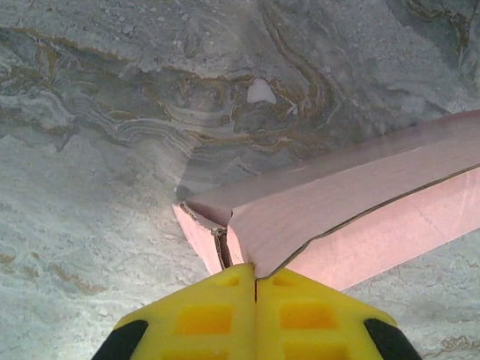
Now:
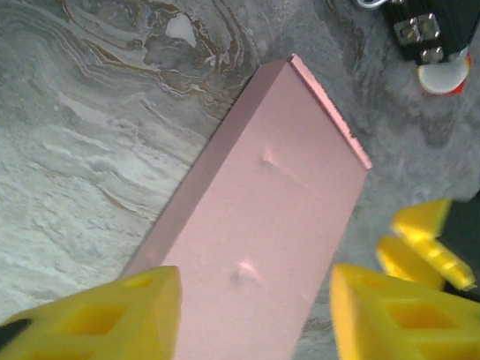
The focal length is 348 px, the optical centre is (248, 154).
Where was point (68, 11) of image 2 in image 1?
[169, 113]
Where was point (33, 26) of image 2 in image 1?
[148, 133]
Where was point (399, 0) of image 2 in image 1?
out of view
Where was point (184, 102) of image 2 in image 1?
[276, 155]
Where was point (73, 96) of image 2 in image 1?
[185, 177]
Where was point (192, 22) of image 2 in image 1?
[269, 82]
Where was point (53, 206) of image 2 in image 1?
[187, 265]
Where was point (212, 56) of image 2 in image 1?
[293, 105]
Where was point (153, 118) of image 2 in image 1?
[251, 177]
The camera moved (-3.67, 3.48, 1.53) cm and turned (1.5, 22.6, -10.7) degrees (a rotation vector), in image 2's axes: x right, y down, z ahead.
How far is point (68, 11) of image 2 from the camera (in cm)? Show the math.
In image 1: (169, 113)
Lens distortion: small
Without the rotation = (169, 113) rotated by (-1.5, -22.6, 10.7) degrees = (13, 84)
Parallax in y = 84 - 11 = 73 px
Pixels from centre = 84 - 154 = -70 px
Depth = (focal length · move down - pixels from centre · move ahead) / parallax = (348 · 3.48 - (-70) · 1.53) / 73 = (1211.04 - (-107.1)) / 73 = 1318.14 / 73 = 18.1 cm
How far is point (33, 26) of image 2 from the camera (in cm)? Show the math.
In image 1: (148, 133)
Lens distortion: small
Without the rotation = (148, 133) rotated by (-1.5, -22.6, 10.7) degrees = (-22, 101)
Parallax in y = 101 - 26 = 75 px
Pixels from centre = 101 - 154 = -53 px
Depth = (focal length · move down - pixels from centre · move ahead) / parallax = (348 · 3.48 - (-53) · 1.53) / 75 = (1211.04 - (-81.09)) / 75 = 1292.13 / 75 = 17.2 cm
